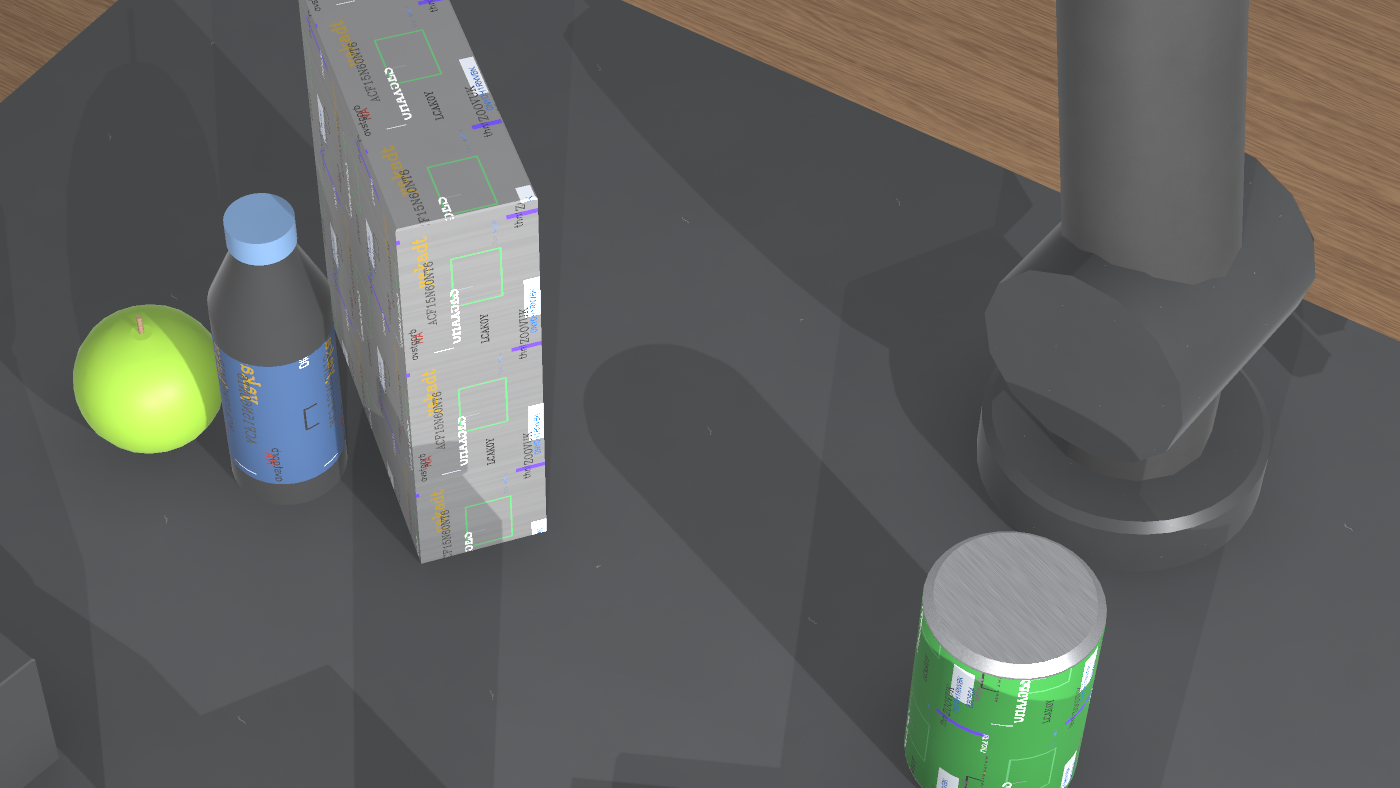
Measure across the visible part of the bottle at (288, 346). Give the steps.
True size ≈ 5.2 cm
Opposite edges: (215, 355), (335, 342)
Apparent size = √((335 − 215)² + (355 − 342)²) = 121 px
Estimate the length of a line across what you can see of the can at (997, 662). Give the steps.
True size ≈ 7.2 cm
Opposite edges: (915, 652), (1094, 675)
Apparent size = √((1094 − 915)² + (675 − 652)²) = 180 px
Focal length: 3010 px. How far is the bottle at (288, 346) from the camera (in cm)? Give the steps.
Distance from the camera = focal length × true size / apparent size = 3010 × 5.2 / 121 = 129.4 cm
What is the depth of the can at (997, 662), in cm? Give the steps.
Distance from the camera = focal length × true size / apparent size = 3010 × 7.2 / 180 = 120.4 cm
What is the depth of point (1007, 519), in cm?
136.8
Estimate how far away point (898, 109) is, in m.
2.915
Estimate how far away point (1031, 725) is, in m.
1.211
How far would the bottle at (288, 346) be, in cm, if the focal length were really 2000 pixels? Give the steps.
Distance from the camera = focal length × true size / apparent size = 2000 × 5.2 / 121 = 86.0 cm
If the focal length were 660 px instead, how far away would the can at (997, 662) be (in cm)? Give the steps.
Distance from the camera = focal length × true size / apparent size = 660 × 7.2 / 180 = 26.4 cm
